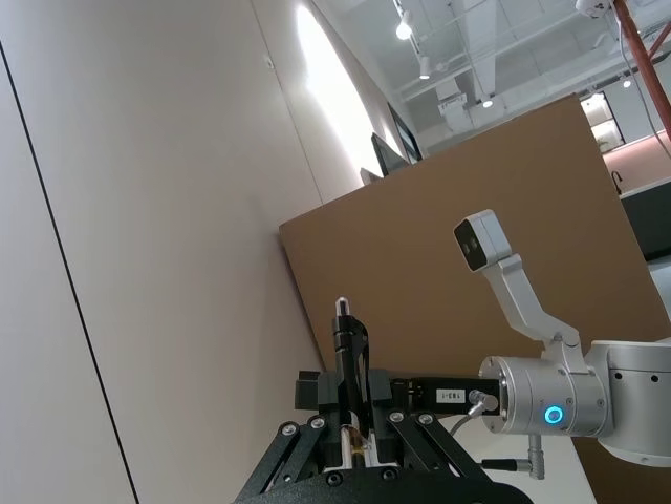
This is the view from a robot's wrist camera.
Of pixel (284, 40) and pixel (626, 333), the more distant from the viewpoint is pixel (284, 40).
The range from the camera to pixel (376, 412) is 6 inches.
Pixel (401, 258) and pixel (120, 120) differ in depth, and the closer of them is pixel (120, 120).
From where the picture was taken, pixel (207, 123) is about 37 inches away.
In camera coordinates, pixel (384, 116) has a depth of 120 inches.
